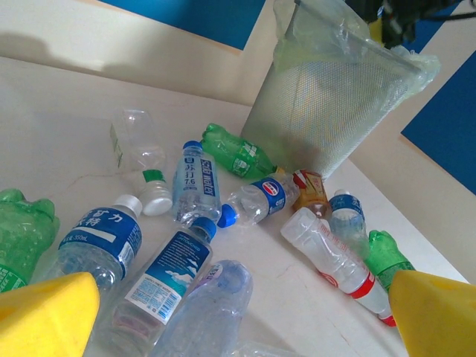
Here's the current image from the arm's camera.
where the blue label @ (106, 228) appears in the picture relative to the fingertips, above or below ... above
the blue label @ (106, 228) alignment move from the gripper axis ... left by 4.7 in / down by 3.2 in
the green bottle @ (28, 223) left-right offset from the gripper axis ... left by 7.0 in
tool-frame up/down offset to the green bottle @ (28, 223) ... down by 2.6 in
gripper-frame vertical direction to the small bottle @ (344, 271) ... down
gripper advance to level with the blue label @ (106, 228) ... 5.7 in
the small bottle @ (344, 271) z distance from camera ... 15.7 in
